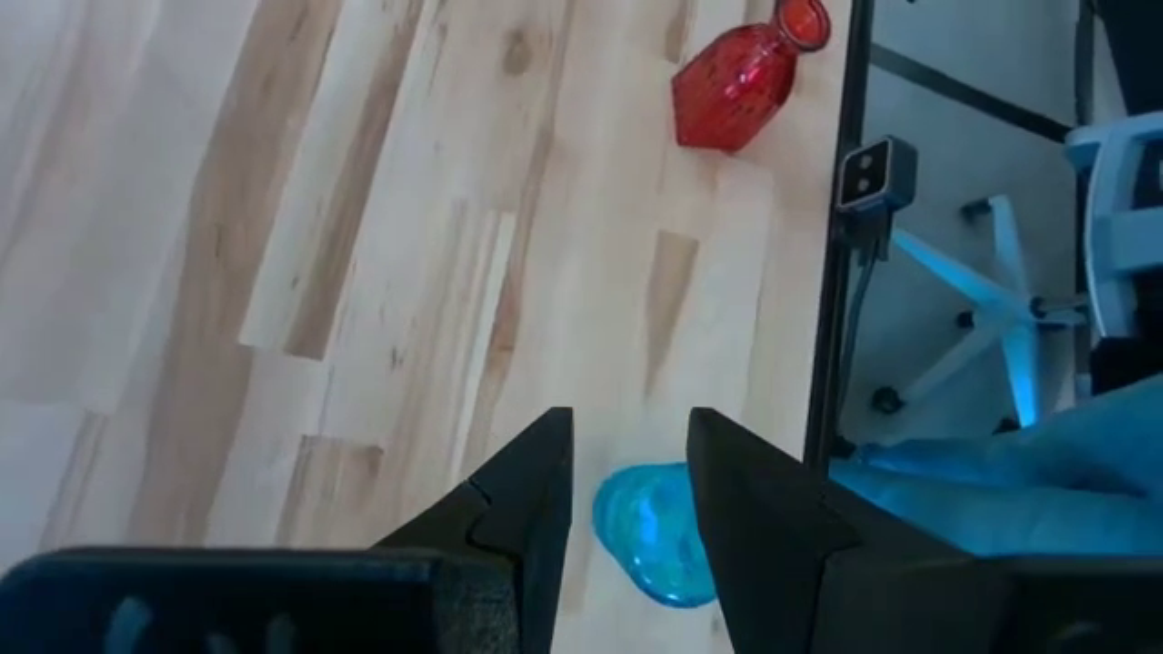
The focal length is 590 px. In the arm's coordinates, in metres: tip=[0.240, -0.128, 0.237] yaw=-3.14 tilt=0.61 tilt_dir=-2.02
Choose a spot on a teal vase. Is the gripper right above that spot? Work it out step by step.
Teal vase: pixel (656, 538)
Spot straight below the gripper: (477, 442)
Offset right in the picture ≈ 0.075 m
Offset up in the picture ≈ -0.044 m
Picture right, in the arm's axes = (cos(yaw), sin(yaw)) = (cos(-3.14), sin(-3.14)) = (-1.000, -0.002)
Picture up, in the arm's axes = (-sin(yaw), cos(yaw)) = (0.002, -1.000)
Move = offset right * picture right + offset up * picture up = 0.075 * (-1.000, -0.002) + (-0.044) * (0.002, -1.000) = (-0.075, 0.044) m
New position = tip + move = (0.240, -0.128) + (-0.075, 0.044) = (0.165, -0.084) m
Length of the move = sqrt((-0.075)^2 + 0.044^2) = 0.087 m
Lined up (within 0.02 m)? 0.087 >= 0.02, so no
